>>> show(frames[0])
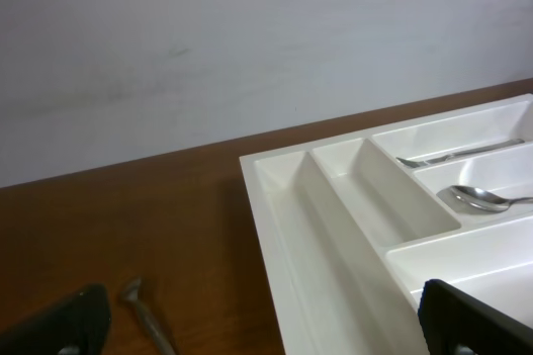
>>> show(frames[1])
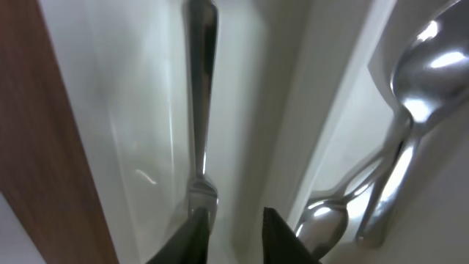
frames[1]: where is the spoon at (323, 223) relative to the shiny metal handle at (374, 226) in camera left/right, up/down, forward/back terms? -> 1.5 in to the left / 0.1 in up / 0.1 in forward
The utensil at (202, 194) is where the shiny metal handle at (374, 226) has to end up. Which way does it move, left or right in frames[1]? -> left
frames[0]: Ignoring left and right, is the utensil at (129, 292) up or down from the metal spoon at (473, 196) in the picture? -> down
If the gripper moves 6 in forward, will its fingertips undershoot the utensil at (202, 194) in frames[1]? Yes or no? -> no
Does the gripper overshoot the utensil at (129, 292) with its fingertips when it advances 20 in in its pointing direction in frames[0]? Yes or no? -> yes
